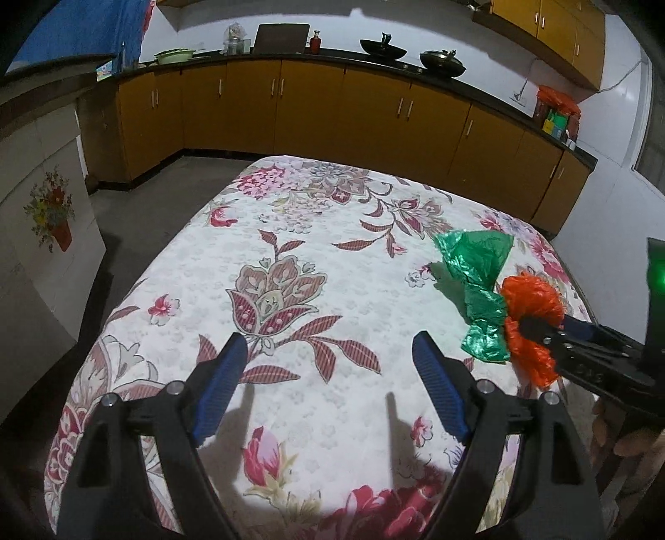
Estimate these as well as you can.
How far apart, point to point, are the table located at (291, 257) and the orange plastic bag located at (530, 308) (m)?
They're about 0.211 m apart.
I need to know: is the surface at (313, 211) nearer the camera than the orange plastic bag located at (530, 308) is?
no
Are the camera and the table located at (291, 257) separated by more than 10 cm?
yes
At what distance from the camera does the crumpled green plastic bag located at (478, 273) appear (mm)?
Its depth is about 188 mm.
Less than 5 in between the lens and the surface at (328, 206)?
no
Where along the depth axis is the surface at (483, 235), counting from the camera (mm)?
Its depth is about 185 mm.
